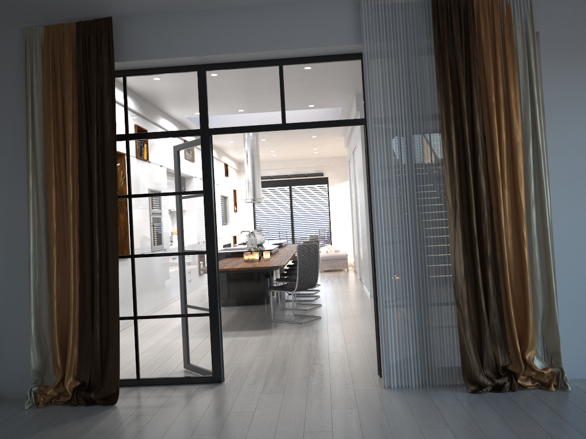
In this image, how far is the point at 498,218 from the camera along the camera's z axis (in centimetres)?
382

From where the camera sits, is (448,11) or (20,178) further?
(20,178)

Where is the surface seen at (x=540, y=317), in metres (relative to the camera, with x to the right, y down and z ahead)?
(1.87, 0.84, 3.82)

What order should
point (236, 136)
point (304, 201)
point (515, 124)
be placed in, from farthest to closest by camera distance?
point (304, 201) → point (236, 136) → point (515, 124)

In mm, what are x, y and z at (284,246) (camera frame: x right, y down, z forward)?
(-188, 844, 10731)

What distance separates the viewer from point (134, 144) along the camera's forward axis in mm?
4351

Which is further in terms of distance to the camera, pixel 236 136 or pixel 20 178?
pixel 236 136

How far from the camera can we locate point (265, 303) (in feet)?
26.9

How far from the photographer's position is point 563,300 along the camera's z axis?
3.90 meters

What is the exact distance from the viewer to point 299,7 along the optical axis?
408cm

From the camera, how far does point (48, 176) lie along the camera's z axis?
406cm

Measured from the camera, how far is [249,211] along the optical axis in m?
16.9

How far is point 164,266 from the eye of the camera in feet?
14.1

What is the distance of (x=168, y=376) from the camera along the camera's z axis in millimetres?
4285

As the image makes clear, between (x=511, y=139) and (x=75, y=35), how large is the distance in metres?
3.55

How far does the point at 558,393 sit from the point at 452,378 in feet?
2.37

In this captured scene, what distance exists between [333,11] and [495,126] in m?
1.55

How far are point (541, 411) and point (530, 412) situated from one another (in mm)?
75

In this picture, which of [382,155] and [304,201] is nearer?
[382,155]

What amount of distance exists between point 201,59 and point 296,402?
2808mm

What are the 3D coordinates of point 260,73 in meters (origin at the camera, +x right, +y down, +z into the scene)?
(-0.28, -1.13, 4.30)

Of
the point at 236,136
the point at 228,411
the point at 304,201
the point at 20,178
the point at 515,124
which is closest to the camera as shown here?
the point at 228,411

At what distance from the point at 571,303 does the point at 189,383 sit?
3.13 m
